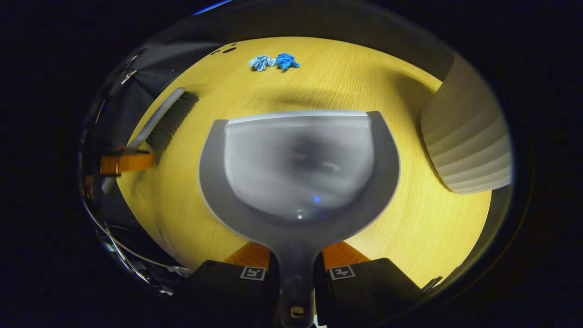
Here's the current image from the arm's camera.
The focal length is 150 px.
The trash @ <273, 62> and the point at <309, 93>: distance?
0.128 meters
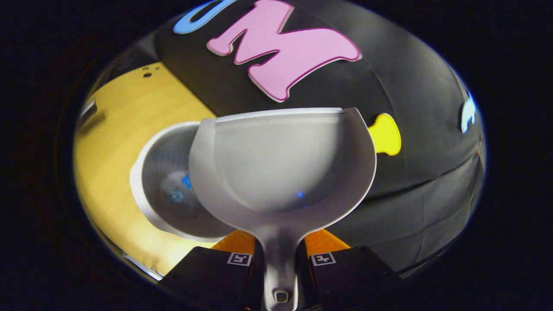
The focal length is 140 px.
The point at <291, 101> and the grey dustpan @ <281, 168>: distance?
0.305 meters
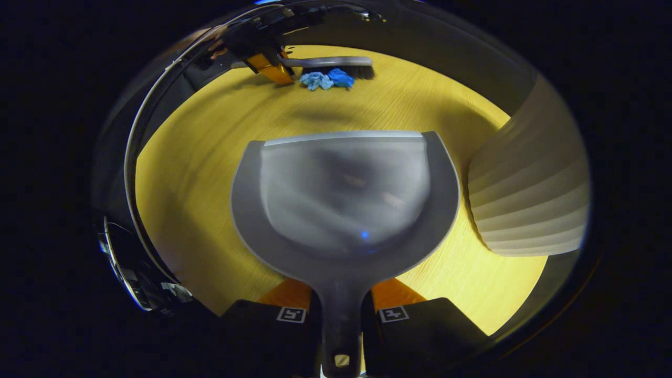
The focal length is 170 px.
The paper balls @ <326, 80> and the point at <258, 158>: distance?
0.186 meters
